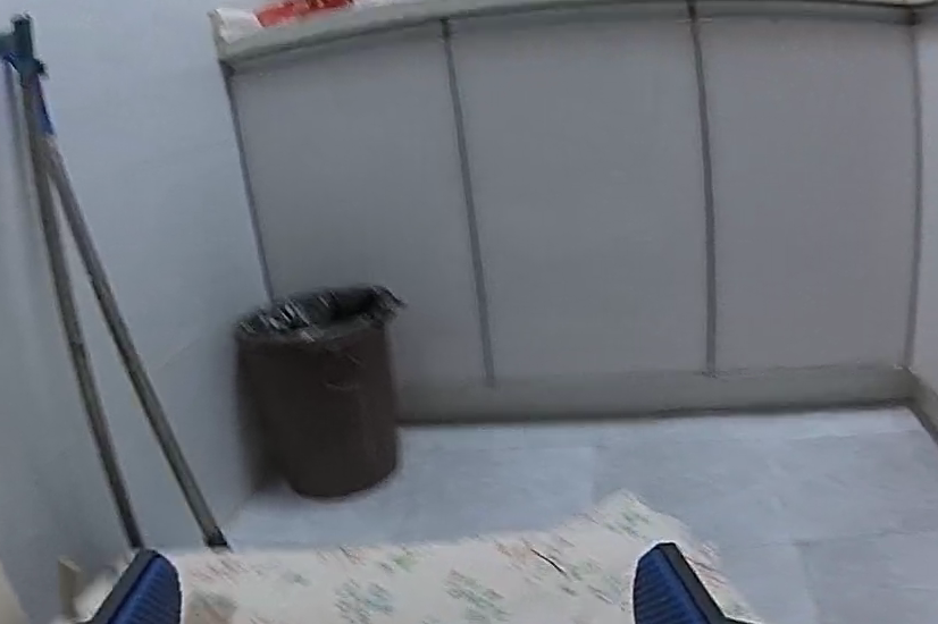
Along the camera's viewing axis, the dark waste bin seen at 317,352 is one hundred five centimetres out.
In reality, the dark waste bin seen at 317,352 is twenty-three centimetres wide.
In real life, the dark waste bin seen at 317,352 is about thirty-six centimetres long.
